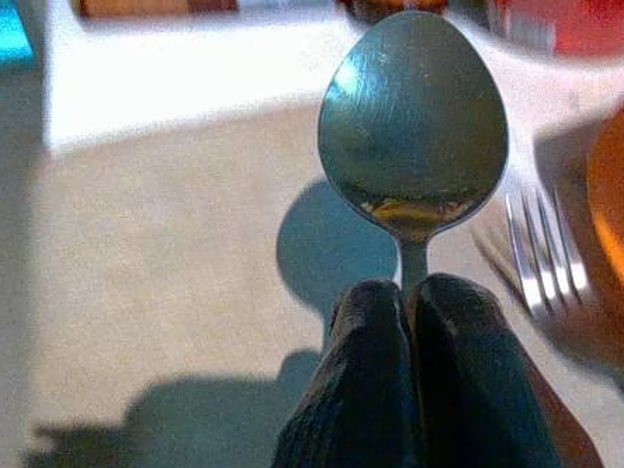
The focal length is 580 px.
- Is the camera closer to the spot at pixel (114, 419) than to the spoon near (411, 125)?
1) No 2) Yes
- 1
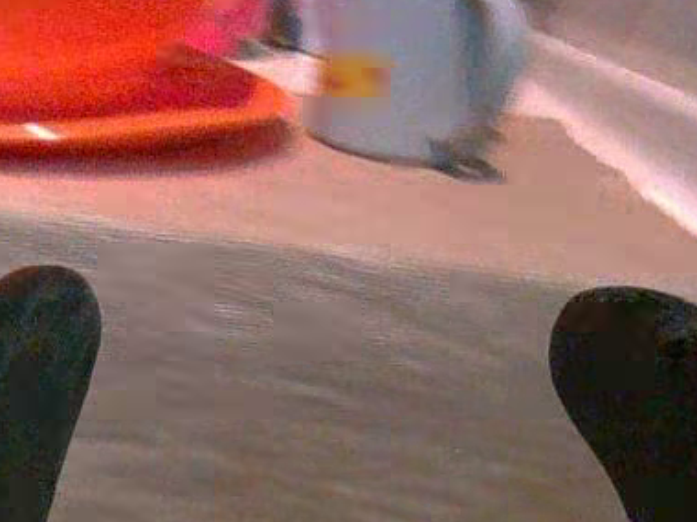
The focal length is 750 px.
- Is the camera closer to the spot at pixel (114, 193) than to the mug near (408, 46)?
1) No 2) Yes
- 2
